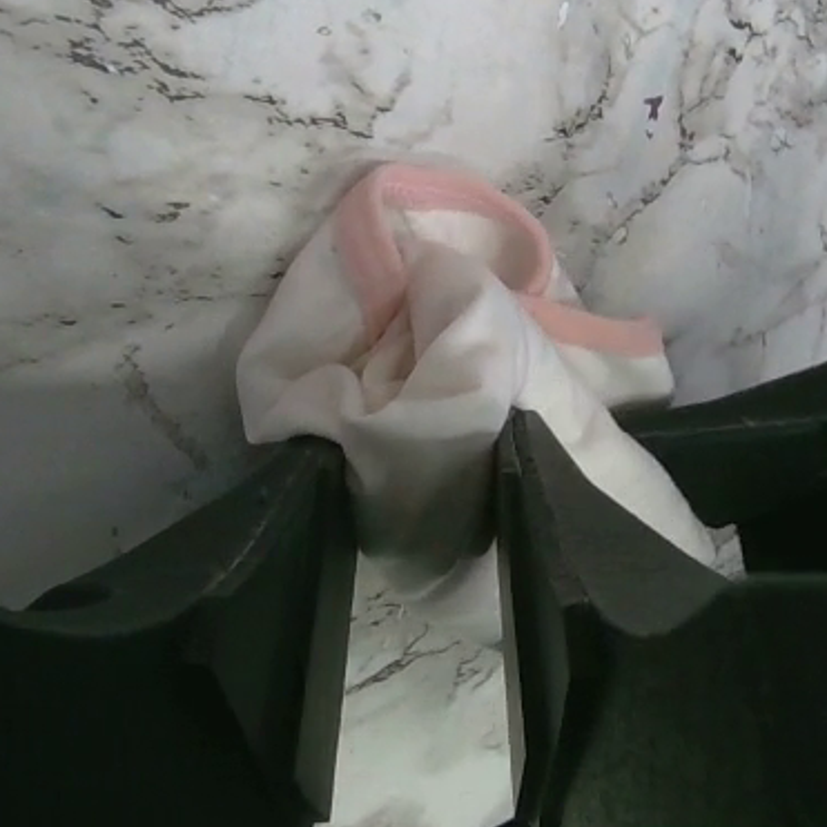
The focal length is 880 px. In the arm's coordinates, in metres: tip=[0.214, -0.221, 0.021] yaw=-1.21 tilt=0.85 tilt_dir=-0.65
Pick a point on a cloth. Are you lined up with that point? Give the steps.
Cloth: pixel (424, 317)
Spot straight below the gripper: (375, 399)
Offset right in the picture ≈ -0.005 m, after correcting for the viewing angle (in raw pixels, the point is right of the landing spot)
Offset up in the picture ≈ 0.024 m
Picture right, in the arm's axes = (cos(yaw), sin(yaw)) = (cos(-1.21), sin(-1.21)) = (0.353, -0.936)
Picture up, in the arm's axes = (-sin(yaw), cos(yaw)) = (0.936, 0.353)
Move = offset right × picture right + offset up × picture up = -0.005 × (0.353, -0.936) + 0.024 × (0.936, 0.353) = (0.021, 0.013) m
Target = tip + move = (0.214, -0.221) + (0.021, 0.013) = (0.235, -0.208) m
Length of the move = √(0.021² + 0.013²) = 0.025 m
Lined up (within 0.02 m)? 0.025 ≥ 0.02, so no
